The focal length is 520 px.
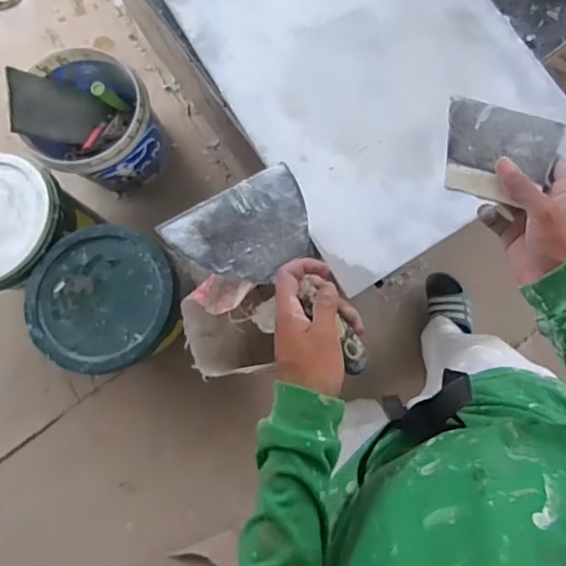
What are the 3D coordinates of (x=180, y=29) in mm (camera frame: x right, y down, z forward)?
(-147, -364, 716)

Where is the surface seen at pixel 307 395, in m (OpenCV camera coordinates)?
(0.021, 0.082, 0.421)

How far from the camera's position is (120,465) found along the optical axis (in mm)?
1510

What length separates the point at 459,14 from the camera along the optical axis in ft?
2.208

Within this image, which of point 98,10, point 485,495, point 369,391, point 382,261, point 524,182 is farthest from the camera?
point 98,10

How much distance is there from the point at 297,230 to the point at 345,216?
16.1 cm

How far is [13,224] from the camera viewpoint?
1191 millimetres

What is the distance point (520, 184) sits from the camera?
0.410m

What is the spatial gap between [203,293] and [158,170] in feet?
1.804

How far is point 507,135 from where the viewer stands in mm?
442

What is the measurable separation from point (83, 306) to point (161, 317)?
173 millimetres

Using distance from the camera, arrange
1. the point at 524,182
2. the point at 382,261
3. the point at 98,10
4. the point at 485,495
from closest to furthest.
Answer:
the point at 485,495 → the point at 524,182 → the point at 382,261 → the point at 98,10

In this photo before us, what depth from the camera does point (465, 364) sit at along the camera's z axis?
0.665 m

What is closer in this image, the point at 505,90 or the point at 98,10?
the point at 505,90

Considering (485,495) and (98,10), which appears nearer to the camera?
(485,495)

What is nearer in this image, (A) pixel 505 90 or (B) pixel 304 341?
(B) pixel 304 341

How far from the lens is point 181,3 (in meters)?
0.713

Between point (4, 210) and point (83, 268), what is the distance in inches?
8.29

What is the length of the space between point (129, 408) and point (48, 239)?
533mm

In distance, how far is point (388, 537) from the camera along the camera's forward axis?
375 mm

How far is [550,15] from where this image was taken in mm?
680

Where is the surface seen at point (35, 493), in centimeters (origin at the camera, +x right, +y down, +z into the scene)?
(-59.9, 50.1, 148.9)
